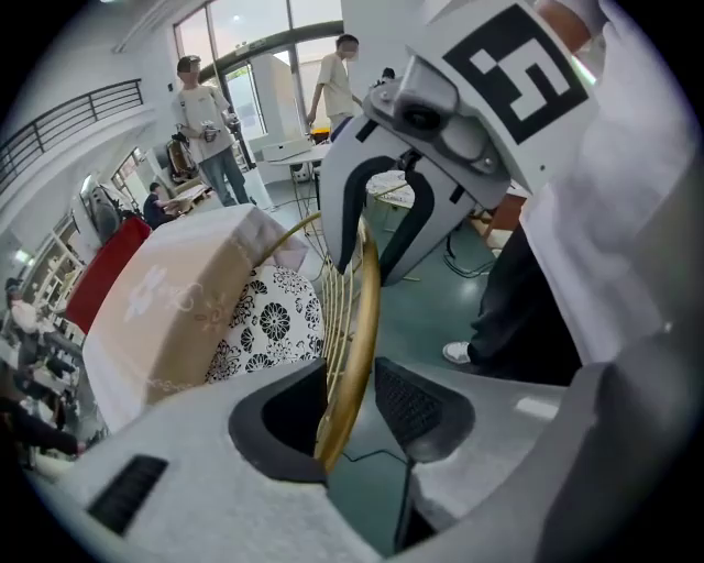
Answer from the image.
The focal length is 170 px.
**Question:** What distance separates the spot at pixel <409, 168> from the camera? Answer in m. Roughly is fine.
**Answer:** Roughly 0.09 m from the viewpoint.

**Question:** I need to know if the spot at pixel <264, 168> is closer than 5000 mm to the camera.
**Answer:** yes

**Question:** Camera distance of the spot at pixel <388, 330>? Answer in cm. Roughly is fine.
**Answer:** Close to 85 cm.

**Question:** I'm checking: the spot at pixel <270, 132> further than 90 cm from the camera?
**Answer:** yes

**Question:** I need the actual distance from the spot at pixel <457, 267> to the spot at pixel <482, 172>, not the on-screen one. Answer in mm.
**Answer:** About 1211 mm, straight-line.

